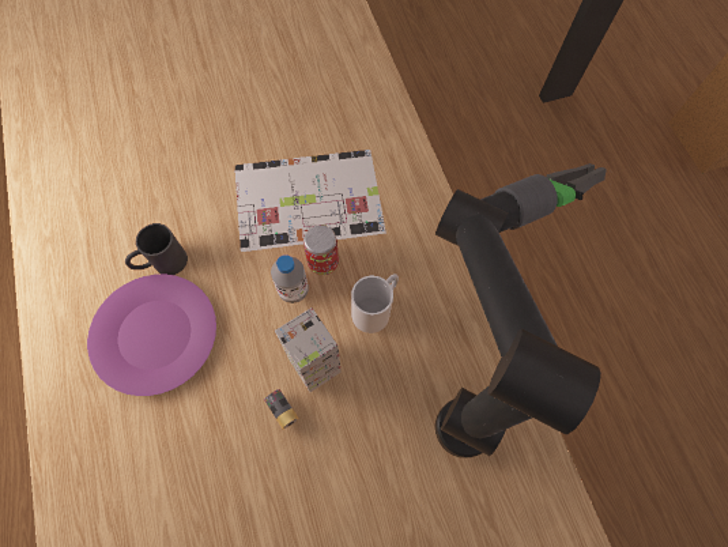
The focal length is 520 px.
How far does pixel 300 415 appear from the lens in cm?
91.3

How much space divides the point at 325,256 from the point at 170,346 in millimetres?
334

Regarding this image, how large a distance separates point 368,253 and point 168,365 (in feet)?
1.42

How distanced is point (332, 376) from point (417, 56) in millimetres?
1650

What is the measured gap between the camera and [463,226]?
73.6 centimetres

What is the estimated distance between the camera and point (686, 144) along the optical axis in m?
1.97

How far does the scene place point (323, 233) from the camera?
0.94m

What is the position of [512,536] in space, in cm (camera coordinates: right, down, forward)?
(24.5, 43.5, 84.1)

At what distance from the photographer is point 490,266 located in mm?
643

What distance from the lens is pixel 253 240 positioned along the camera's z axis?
41.32 inches

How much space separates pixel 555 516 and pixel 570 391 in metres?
0.49

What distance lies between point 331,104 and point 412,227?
36.4 cm

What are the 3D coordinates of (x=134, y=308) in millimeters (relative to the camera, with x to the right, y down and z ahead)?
(-439, 66, 984)

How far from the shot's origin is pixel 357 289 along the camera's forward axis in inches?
36.19

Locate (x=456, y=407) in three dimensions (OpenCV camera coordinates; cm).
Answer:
(14.2, 20.6, 78.5)

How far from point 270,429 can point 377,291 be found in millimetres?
313

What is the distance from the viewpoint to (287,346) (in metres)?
0.77

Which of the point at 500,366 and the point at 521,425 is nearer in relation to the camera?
the point at 500,366

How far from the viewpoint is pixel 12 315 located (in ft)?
5.52
